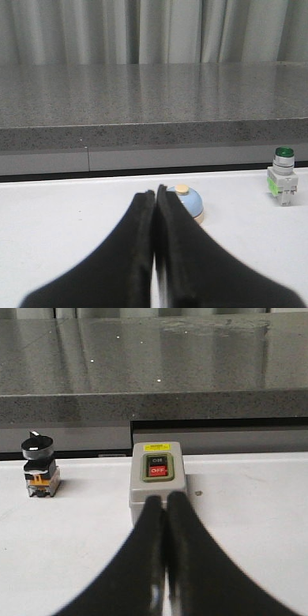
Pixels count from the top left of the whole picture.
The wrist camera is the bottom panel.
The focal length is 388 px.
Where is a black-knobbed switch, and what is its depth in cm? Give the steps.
Position in the image: (39, 466)
Endpoints: (38, 433), (44, 496)
Span in pixels = sqrt((44 - 38)^2 + (496 - 433)^2) = 63 px
True span: about 7.4 cm
Depth = focal length * true span / span in pixels = 388 * 7.4 / 63 = 45.6 cm
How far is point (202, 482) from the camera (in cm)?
47.5
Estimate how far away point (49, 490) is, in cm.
45.0
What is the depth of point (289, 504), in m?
0.433
